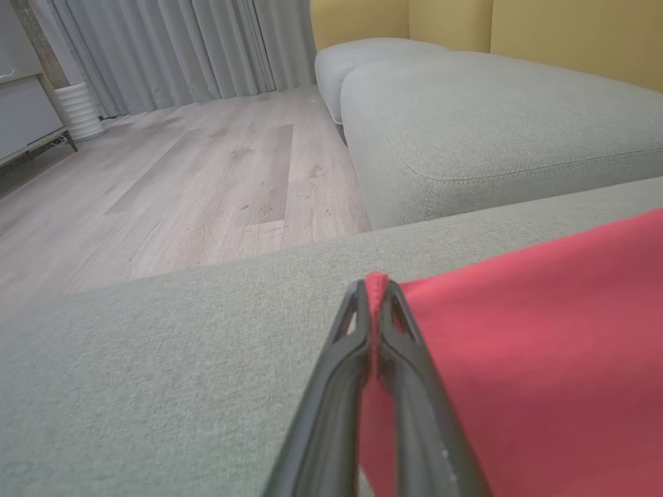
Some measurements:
Which object has the greater depth, the spot at 141,170 or the spot at 258,19?

The spot at 258,19.

What's the straight distance from the spot at 280,348 over to the spot at 83,238, in cm? No need to be exact.

136 cm.

I'd like to know how much farther the spot at 280,348 is than the spot at 175,465 from where the camera is. [cm] No need to be exact.

4 cm.

Work out how far the spot at 83,238 is from the camera's viewpoint. [cm] No need to be exact.

126 cm.

What depth does the camera see the spot at 333,179 at, in cm? No need to be exact.

131 cm.

Tell me the distance from the viewpoint to the spot at 199,39. [cm] No need to be exact.

299 cm.

